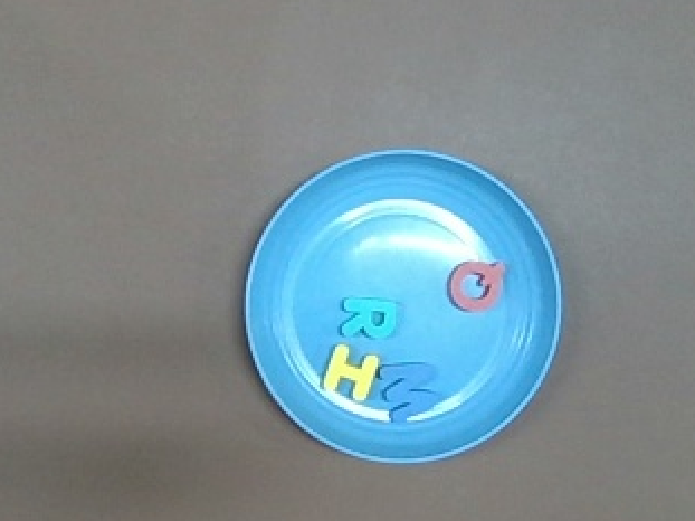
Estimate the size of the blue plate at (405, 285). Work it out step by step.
Actual span ≈ 19.7 cm
Edge pixels: (246, 306), (559, 306)
Span in pixels = 559 − 246 = 313 px
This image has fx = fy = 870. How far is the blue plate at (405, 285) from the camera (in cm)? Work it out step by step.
Depth = focal length × actual span ÷ span in pixels = 870 × 19.7 ÷ 313 = 54.8 cm
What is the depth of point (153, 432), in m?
0.58
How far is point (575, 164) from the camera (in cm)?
55.4
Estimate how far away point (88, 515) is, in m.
0.59
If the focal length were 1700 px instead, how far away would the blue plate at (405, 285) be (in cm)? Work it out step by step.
Depth = focal length × actual span ÷ span in pixels = 1700 × 19.7 ÷ 313 = 107.0 cm
